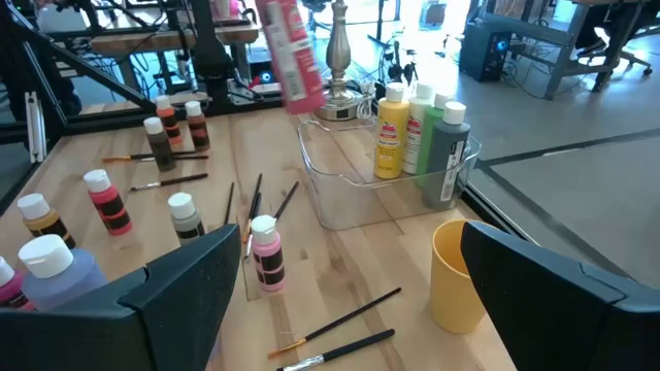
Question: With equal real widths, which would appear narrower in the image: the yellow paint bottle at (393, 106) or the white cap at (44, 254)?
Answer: The yellow paint bottle.

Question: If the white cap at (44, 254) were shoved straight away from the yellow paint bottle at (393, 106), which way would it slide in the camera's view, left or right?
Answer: Left.

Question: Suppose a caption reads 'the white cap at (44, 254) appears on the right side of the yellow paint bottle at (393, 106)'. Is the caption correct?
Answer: No.

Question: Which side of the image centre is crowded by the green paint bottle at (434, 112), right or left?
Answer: Right.

